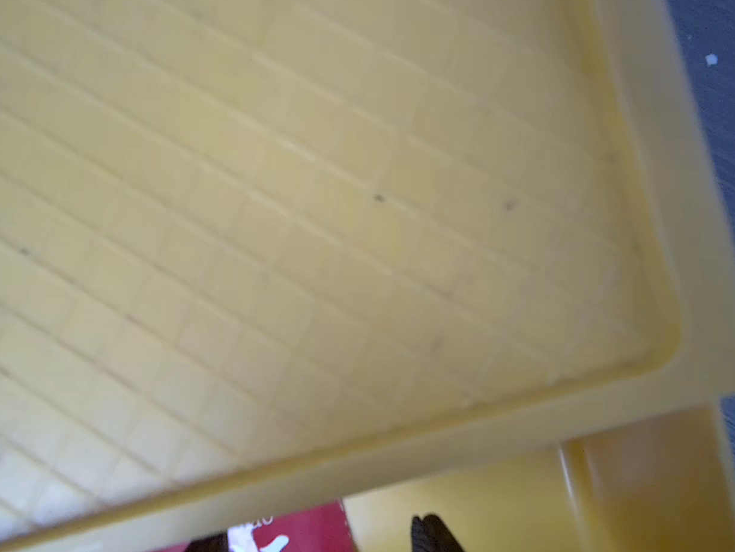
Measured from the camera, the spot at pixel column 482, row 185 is 71 mm away.
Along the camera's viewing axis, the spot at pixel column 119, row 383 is 69 mm out.
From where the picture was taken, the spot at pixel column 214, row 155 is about 72 mm away.
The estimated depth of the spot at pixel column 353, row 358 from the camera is 69 mm.
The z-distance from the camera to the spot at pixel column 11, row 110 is 72 mm.
